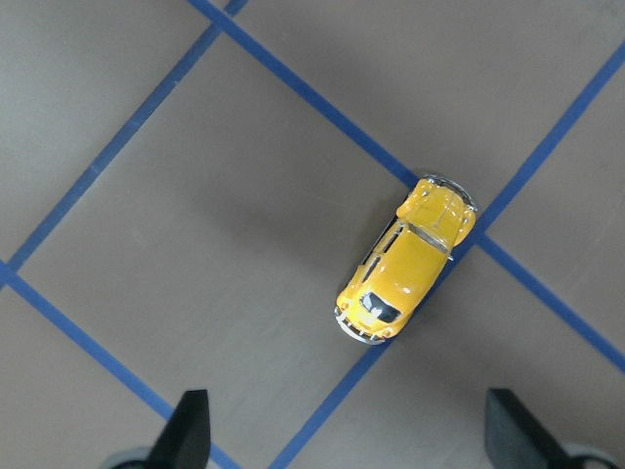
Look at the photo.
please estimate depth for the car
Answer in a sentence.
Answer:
The estimated depth of the car from the camera is 0.287 metres.
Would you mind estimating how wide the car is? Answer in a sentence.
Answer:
For the car, the width is 0.047 metres.
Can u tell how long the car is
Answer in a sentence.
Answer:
At its longest, the car measures roughly 0.134 metres.
